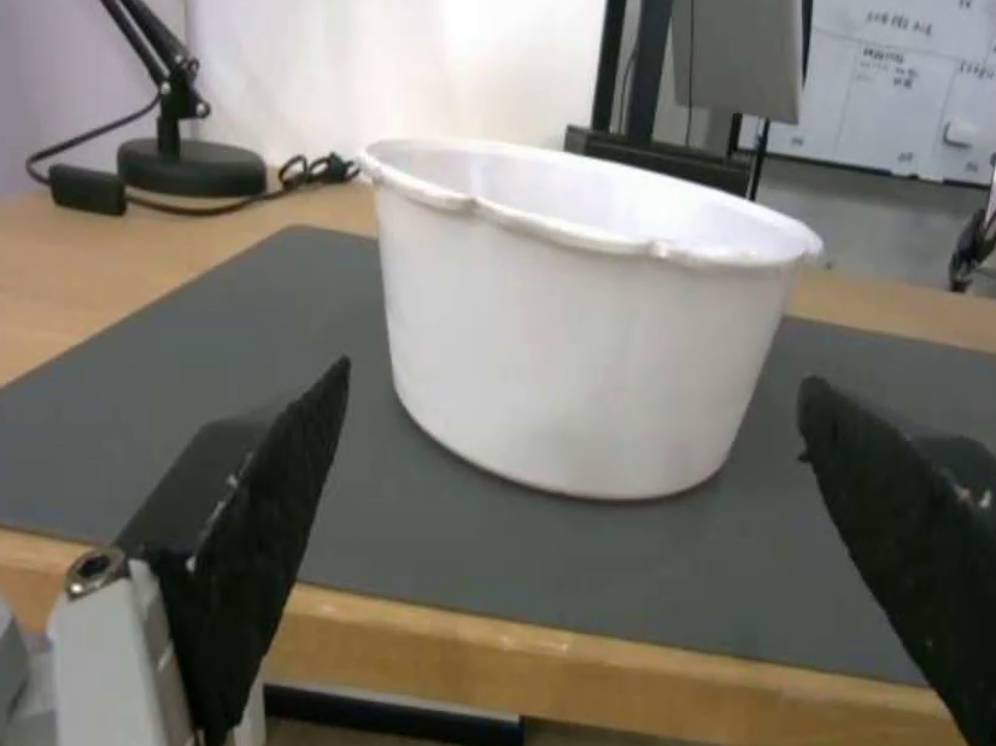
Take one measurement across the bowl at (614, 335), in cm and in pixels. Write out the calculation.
Actual span ≈ 18.2 cm
Edges: (381, 277), (760, 372)
Apparent span = √((760 - 381)² + (372 - 277)²) = 391 px
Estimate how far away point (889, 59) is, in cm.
263.4
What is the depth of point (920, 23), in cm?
258.6
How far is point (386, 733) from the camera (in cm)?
111.2
